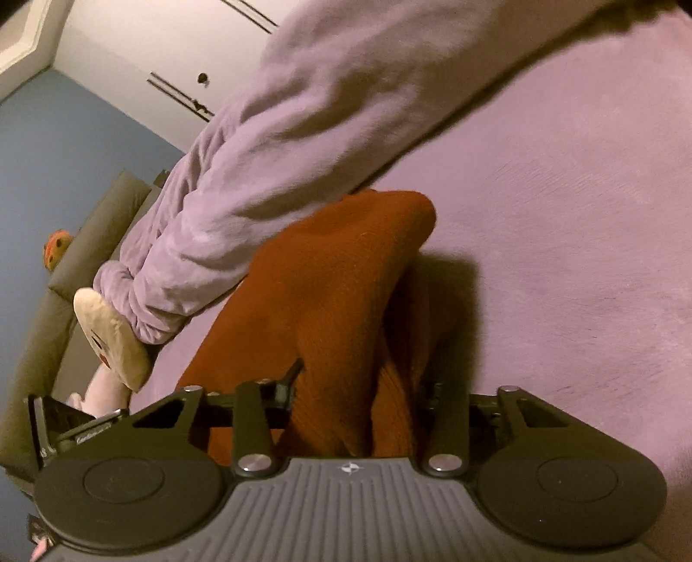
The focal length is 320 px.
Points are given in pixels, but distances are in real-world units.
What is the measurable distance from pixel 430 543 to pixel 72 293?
171.7 cm

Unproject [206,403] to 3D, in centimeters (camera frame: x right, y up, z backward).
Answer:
(-4.2, -3.2, -8.3)

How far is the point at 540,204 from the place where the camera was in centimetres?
12.8

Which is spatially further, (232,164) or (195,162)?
(195,162)

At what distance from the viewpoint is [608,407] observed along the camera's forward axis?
0.074 meters

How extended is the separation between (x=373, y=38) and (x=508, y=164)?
0.140 m

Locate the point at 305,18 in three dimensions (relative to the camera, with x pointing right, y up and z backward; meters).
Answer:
(-0.039, 0.237, -0.204)

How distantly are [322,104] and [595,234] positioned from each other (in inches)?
8.93

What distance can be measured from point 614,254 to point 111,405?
0.985m

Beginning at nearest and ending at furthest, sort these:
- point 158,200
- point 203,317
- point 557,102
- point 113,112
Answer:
point 557,102 < point 203,317 < point 158,200 < point 113,112

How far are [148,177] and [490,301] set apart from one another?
2.415m

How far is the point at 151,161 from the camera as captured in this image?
6.254 ft

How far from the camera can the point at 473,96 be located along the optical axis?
0.661 ft

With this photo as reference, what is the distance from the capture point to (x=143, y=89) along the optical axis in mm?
1637

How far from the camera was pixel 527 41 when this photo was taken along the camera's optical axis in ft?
0.501

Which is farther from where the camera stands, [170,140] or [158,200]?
[170,140]

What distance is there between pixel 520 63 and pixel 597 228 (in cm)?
16.8

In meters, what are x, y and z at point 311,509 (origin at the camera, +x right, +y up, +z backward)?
(-0.007, -0.036, -0.045)

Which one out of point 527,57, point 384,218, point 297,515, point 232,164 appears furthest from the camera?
point 232,164

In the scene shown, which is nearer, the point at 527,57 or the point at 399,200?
the point at 399,200

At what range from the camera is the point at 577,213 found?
0.111m

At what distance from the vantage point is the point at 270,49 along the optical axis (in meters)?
0.252

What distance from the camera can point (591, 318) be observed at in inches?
3.64
